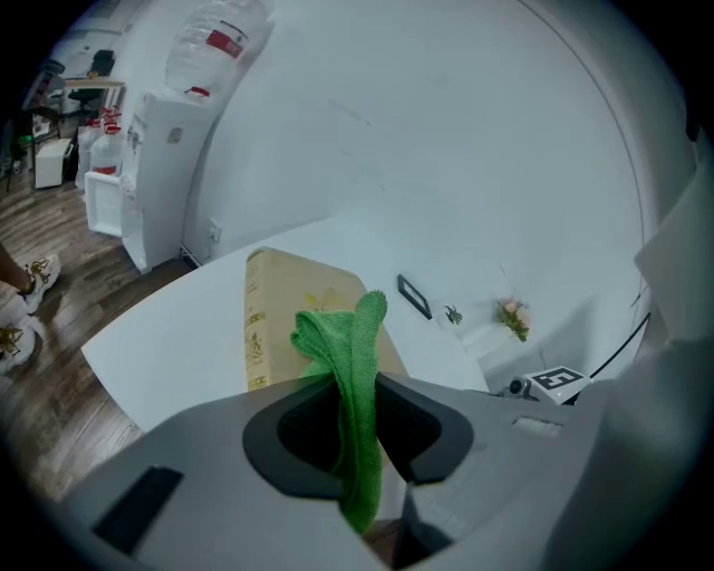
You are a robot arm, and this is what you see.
**Check which of the point at <288, 209> and the point at <250, 370> is farther from the camera.**
point at <288, 209>

**Is the point at <389, 145> in excess of 7 in from the lens?**
yes

**Which is farther away in this picture, the folded green cloth located at <354, 336> or the point at <428, 211>?**
point at <428, 211>

**In this picture, how far from the camera is the point at <273, 183>? Use inches. A rough figure will do. Number only.**
21

